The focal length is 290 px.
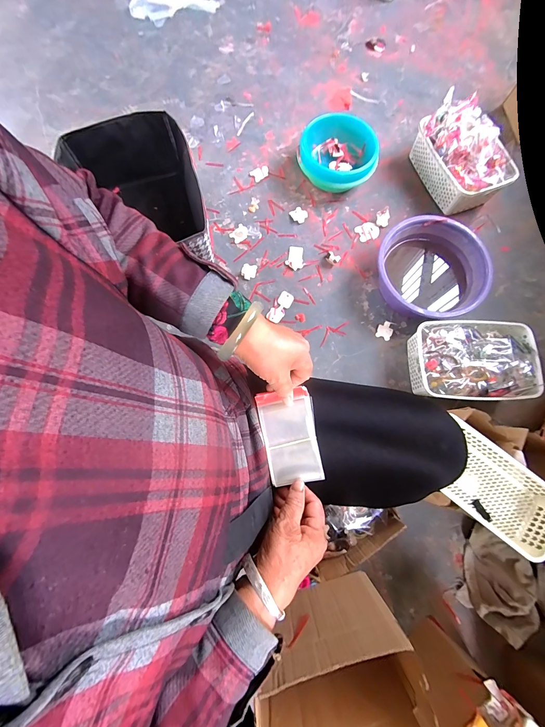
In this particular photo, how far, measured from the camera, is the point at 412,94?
104.8cm

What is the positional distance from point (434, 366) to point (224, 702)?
702 millimetres

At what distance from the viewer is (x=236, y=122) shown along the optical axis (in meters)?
0.984

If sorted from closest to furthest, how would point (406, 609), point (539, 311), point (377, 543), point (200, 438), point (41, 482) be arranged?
point (41, 482) < point (200, 438) < point (377, 543) < point (406, 609) < point (539, 311)

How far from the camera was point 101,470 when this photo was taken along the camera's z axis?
0.448 ft

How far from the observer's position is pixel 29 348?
0.119 meters

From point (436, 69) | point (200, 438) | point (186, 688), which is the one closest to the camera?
point (200, 438)

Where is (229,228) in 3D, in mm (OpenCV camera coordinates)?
(-132, -414, 892)

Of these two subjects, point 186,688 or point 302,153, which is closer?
point 186,688

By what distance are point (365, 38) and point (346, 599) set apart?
5.689 ft

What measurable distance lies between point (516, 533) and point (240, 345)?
646 millimetres

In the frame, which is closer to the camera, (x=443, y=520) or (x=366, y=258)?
(x=443, y=520)

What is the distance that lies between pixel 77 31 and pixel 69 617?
181.2cm

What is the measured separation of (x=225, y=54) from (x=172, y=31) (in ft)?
0.750

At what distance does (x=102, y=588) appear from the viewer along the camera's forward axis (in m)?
0.137

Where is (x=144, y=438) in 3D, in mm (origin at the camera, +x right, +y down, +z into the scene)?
(-71, 42, 162)

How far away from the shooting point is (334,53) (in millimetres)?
1072

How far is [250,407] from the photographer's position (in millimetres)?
367

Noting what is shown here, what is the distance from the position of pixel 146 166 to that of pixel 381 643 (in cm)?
116.7

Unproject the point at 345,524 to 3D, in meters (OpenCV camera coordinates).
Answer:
(0.145, 0.321, 0.579)

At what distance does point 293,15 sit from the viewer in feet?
3.638

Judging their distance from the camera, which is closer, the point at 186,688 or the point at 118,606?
the point at 118,606

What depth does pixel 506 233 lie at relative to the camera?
36.00 inches
